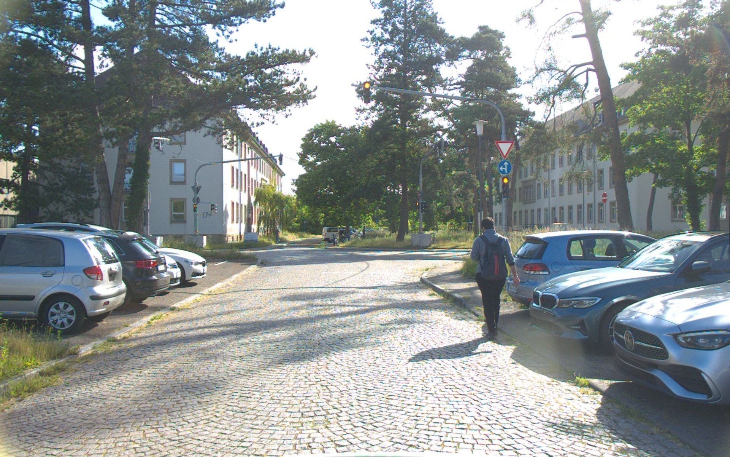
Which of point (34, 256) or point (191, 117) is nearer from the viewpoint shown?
point (34, 256)

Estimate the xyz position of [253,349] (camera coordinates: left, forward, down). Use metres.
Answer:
(1.50, 7.83, 1.51)

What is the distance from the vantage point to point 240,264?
2752 centimetres

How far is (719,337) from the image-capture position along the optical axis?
520cm

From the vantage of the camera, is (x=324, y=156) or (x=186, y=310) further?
(x=324, y=156)

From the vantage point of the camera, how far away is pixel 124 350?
315 inches

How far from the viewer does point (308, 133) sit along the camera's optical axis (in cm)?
6734

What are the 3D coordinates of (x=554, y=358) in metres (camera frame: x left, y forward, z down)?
(-2.26, 7.55, 1.57)

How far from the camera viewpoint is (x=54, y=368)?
7083 millimetres

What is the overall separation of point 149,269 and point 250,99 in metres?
17.6

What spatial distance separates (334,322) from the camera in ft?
32.8

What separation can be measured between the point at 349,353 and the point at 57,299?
463 cm

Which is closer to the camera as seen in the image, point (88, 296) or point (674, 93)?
point (88, 296)

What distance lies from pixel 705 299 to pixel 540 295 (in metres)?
3.09

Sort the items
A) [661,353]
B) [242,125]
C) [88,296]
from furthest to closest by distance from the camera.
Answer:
[242,125]
[88,296]
[661,353]

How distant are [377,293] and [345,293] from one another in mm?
863

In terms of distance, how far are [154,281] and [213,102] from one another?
1684cm

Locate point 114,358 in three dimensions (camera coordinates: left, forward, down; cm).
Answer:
(321, 769, 159)

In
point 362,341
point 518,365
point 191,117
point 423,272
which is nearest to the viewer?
point 518,365

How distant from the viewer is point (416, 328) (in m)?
9.45

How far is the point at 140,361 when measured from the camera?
289 inches

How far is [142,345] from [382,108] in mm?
48146

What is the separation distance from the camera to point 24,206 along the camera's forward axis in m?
47.0
